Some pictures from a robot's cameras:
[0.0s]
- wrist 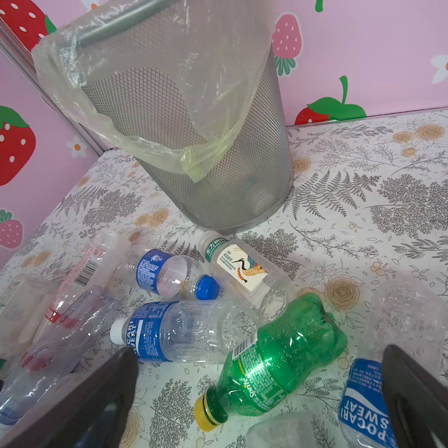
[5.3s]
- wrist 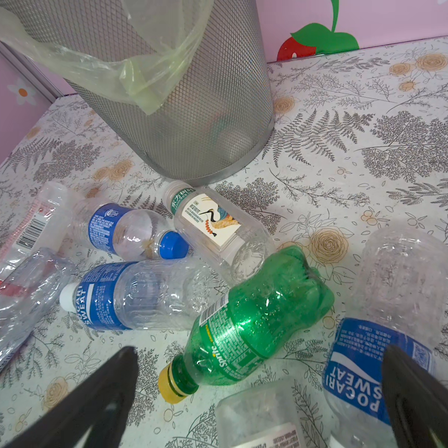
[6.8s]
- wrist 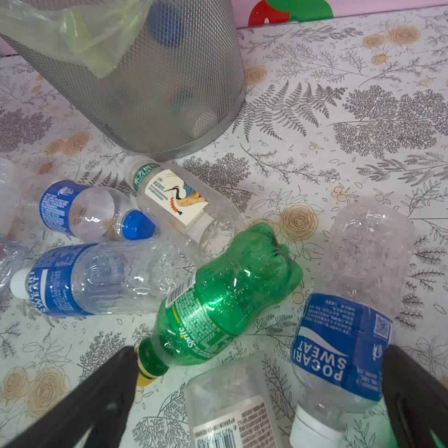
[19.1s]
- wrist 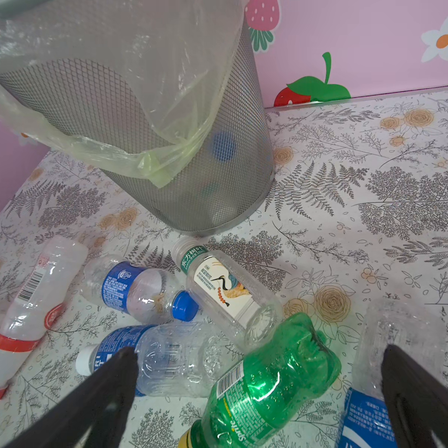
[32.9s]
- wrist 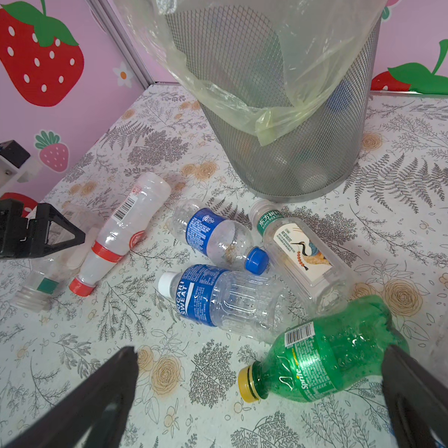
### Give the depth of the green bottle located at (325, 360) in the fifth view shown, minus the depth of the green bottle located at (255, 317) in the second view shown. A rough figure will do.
3 cm

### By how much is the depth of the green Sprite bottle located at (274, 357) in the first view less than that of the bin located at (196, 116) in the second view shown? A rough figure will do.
5 cm

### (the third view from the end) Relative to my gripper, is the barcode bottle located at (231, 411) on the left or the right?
left

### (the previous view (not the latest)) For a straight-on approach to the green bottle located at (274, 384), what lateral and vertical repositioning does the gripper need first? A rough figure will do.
right 1 cm, down 11 cm

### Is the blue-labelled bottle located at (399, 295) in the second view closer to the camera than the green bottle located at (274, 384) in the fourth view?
yes

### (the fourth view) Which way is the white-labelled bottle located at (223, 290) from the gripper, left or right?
left

